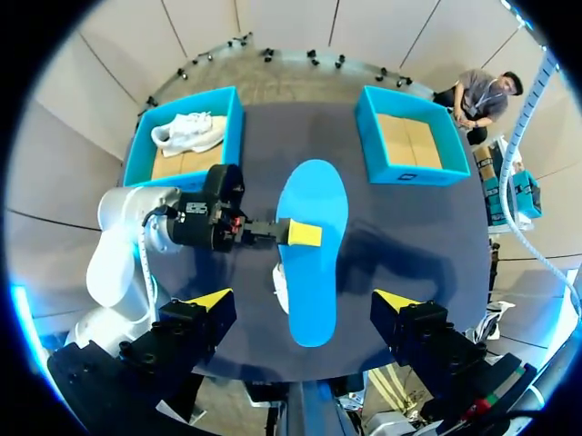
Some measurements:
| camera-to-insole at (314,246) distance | 219 mm |
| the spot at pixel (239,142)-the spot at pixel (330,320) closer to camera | the spot at pixel (330,320) |
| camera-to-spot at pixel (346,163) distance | 581 mm |
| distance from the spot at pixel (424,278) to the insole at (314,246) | 546 mm |
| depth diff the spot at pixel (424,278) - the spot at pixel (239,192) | 302 mm |
